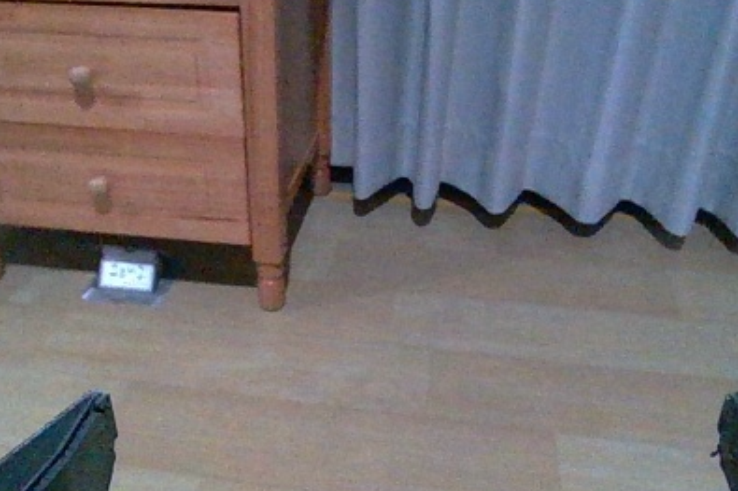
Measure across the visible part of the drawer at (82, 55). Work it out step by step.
Real size ~ 13.9 cm
Endpoints: (80, 125), (85, 6)
Size in pixels = sqrt((85 - 80)**2 + (125 - 6)**2) = 119 px
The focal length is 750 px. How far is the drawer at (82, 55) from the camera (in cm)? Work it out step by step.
Depth = focal length * real size / size in pixels = 750 * 13.9 / 119 = 87.6 cm
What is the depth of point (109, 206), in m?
0.939
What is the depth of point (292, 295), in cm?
107.8
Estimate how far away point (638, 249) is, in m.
1.197
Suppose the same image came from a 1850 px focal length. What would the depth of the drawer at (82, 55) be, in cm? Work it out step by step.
Depth = focal length * real size / size in pixels = 1850 * 13.9 / 119 = 216.1 cm
